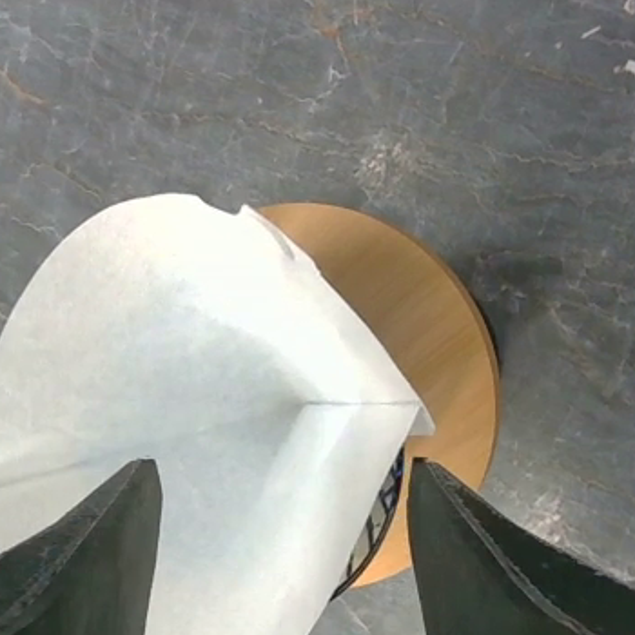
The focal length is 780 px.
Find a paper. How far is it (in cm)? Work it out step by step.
Location: (185, 356)
Endpoints: (31, 284), (338, 583)
Span in pixels = √((338 − 31)² + (583 − 284)²) = 429 px
Real span ≈ 9.4 cm
Distance from the camera = focal length × real span / span in pixels = 780 × 9.4 / 429 = 17.1 cm
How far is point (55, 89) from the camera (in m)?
0.426
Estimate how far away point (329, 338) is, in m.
0.146
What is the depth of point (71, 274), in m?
0.173
